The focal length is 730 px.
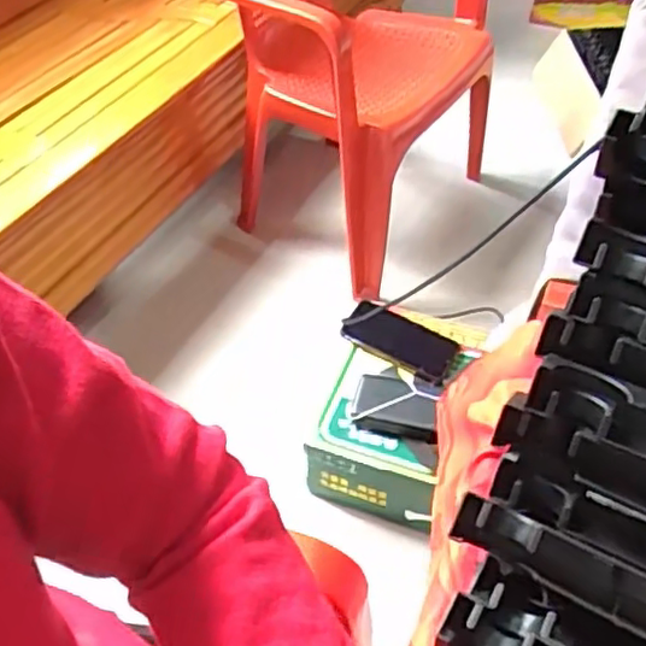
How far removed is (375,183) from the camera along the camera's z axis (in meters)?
1.226

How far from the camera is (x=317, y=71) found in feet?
4.128

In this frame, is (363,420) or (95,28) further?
(95,28)

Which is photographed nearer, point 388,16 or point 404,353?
point 404,353

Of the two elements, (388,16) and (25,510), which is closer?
(25,510)

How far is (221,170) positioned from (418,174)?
441 millimetres

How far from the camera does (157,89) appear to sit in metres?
1.452

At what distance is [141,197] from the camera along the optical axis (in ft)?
4.349

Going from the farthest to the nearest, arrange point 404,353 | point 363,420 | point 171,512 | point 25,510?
point 404,353, point 363,420, point 171,512, point 25,510

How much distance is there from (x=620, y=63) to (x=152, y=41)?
1.016 m

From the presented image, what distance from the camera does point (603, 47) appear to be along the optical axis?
1676mm

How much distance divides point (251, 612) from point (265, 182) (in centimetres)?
145.9

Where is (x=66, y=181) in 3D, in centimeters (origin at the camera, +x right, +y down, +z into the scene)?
(-45.0, -24.9, 125.6)

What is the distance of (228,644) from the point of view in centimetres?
29.2

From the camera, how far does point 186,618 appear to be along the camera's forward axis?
0.991ft

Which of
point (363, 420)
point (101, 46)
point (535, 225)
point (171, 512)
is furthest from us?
point (101, 46)

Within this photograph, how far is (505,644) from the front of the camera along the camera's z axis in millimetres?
348

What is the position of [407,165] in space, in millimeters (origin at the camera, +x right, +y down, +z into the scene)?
(187, -349, 1607)

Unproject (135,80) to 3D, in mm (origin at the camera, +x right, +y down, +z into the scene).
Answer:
(-387, -501, 1468)

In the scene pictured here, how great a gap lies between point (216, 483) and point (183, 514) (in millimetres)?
23

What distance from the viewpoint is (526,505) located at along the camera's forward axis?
1.231 feet

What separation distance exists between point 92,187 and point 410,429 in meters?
0.736

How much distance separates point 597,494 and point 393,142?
3.012ft
